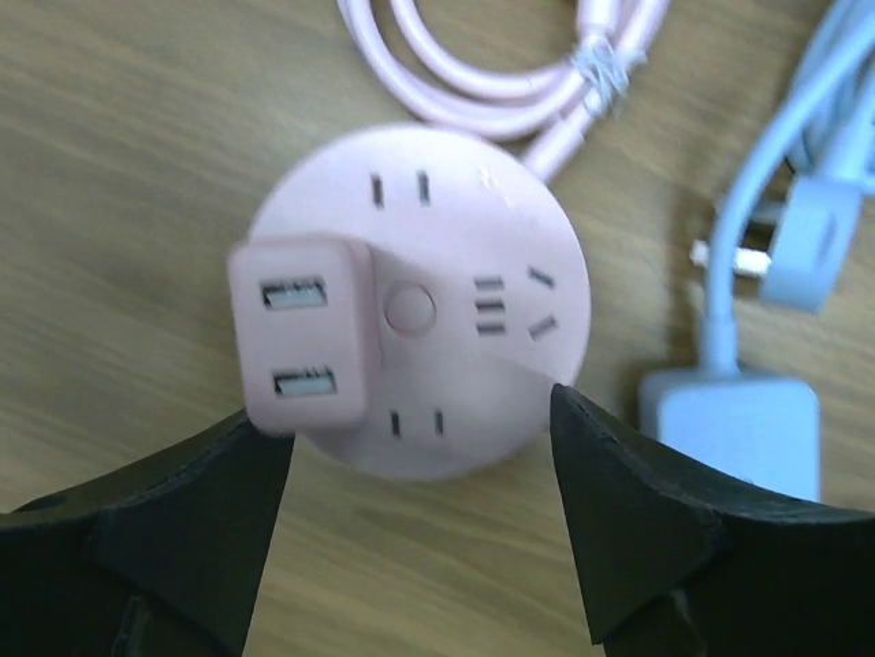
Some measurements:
Suppose the fingertips of the gripper sit at the origin. Along the camera axes, x right, y down, z forward, where is the pink USB adapter, in inches?
(-0.9, -0.7, -1.7)
To reach the round pink socket hub, what x, y, z offset in inches should be added to the fingertip position? Axes are the camera's: x right, y down, z forward.
(0.0, -1.1, 0.0)
